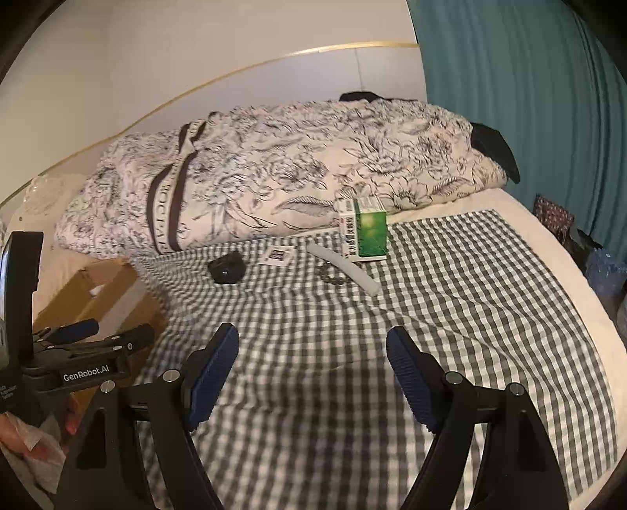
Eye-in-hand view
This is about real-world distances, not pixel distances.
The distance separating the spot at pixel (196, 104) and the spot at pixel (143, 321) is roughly 1.364 m.
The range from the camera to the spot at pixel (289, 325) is 0.342 m.
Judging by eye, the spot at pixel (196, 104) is 1.094 m from the camera.
